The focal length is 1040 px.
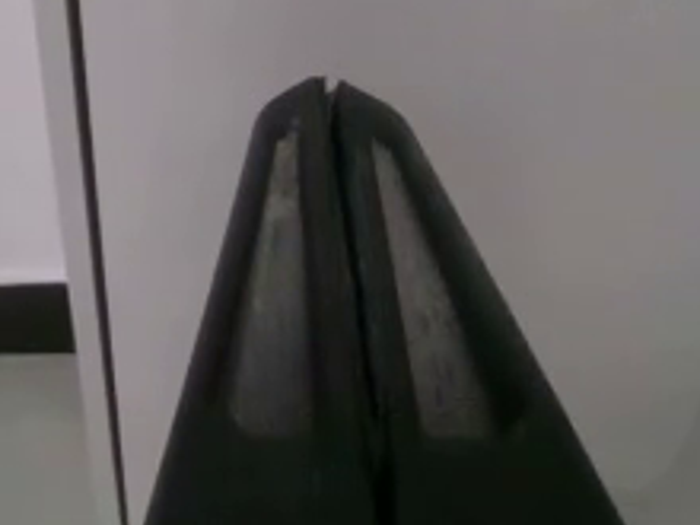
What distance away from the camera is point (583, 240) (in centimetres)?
32.1

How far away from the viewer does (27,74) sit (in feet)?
1.747

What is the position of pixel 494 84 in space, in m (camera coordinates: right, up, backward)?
(0.037, 0.046, -0.272)

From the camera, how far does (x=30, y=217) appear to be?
0.604 m

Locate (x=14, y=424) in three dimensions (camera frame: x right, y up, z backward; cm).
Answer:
(-20.9, -10.0, -64.1)

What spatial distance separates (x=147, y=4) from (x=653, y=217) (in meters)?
0.165

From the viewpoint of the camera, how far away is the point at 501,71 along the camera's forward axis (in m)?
0.270

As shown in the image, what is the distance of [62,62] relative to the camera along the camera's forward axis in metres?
0.243

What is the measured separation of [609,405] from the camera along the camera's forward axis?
38.4 cm

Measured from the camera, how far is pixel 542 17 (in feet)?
0.853

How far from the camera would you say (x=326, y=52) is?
0.256 meters

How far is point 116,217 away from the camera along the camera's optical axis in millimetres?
284

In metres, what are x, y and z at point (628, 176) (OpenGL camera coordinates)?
(0.078, 0.025, -0.305)
